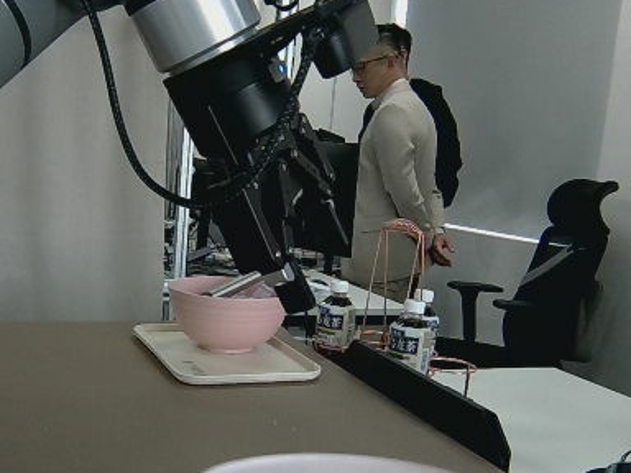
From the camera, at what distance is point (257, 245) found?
0.495 metres

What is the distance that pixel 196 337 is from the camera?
1.144m

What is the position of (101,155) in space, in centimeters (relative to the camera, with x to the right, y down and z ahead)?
(-52.7, -20.1, 185.1)

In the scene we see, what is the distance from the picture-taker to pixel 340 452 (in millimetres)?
808

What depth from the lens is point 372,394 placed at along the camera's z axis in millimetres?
1029

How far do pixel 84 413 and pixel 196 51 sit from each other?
527 millimetres

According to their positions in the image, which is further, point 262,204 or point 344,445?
point 344,445

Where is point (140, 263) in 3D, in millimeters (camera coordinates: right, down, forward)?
(-447, 68, 1914)

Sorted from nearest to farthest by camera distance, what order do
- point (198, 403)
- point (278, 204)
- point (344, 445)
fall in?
point (278, 204) → point (344, 445) → point (198, 403)

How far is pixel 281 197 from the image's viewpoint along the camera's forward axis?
50.6 centimetres

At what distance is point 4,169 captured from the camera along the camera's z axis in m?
1.756

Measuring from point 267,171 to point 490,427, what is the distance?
47.7 cm

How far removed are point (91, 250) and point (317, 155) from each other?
1.427 meters

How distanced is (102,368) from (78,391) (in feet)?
0.376

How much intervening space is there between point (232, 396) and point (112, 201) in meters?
1.036

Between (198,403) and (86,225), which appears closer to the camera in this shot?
(198,403)

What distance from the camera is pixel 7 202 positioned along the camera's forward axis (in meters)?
1.764

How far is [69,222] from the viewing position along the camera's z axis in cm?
183.0

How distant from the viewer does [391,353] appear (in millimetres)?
1126

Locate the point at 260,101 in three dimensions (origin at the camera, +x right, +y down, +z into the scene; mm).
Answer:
(-35, -86, 489)

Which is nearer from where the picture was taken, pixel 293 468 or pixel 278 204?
pixel 293 468

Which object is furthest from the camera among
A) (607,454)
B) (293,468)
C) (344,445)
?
(607,454)

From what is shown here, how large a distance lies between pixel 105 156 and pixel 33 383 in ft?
3.314
